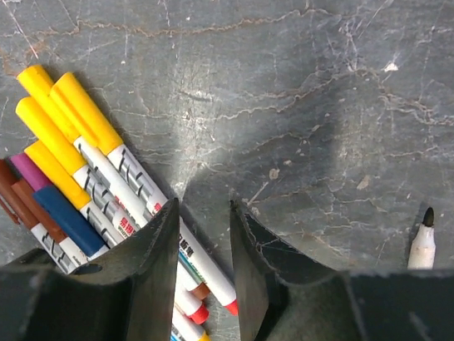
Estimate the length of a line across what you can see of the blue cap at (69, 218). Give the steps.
Physical size ~ 1.1 cm
Endpoints: (61, 226), (77, 211)
Apparent size = sqrt((77 - 61)**2 + (226 - 211)**2) = 22 px
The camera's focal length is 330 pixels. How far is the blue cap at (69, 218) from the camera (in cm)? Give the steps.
Distance = focal length * physical size / apparent size = 330 * 1.1 / 22 = 16.5 cm
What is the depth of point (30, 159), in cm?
16.6
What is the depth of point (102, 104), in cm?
15.5
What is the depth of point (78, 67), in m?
0.153
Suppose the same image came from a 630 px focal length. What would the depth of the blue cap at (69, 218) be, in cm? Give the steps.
Distance = focal length * physical size / apparent size = 630 * 1.1 / 22 = 31.5 cm
